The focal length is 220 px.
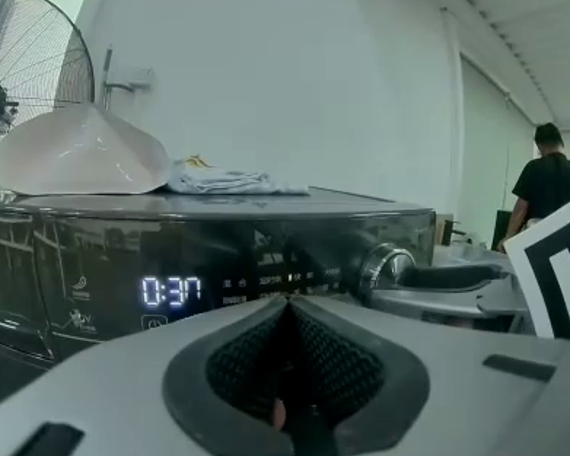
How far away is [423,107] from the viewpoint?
3.849 feet

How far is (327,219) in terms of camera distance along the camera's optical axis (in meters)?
0.167

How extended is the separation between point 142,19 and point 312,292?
3.582 ft

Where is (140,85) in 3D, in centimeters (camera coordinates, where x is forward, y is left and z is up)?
(62.1, 54.3, 51.5)

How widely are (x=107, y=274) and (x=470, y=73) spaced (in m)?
2.876

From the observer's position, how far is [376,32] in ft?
2.996

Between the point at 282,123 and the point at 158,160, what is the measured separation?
0.759 meters

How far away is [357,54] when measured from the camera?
35.72 inches

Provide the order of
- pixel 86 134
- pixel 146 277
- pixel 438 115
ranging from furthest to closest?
pixel 438 115
pixel 86 134
pixel 146 277

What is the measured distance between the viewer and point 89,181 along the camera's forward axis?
0.161 metres

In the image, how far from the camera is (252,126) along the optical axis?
2.717 ft

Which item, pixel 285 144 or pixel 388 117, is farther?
pixel 388 117

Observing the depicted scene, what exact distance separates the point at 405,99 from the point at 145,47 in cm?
139.2

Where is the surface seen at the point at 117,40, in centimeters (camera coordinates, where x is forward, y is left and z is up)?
(52.6, 65.1, 69.3)

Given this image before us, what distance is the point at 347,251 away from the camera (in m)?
0.180

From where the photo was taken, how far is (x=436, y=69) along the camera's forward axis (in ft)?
3.811

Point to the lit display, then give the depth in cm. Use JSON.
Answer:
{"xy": [171, 289], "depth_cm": 13.5}

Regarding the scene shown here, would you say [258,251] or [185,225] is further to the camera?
[258,251]
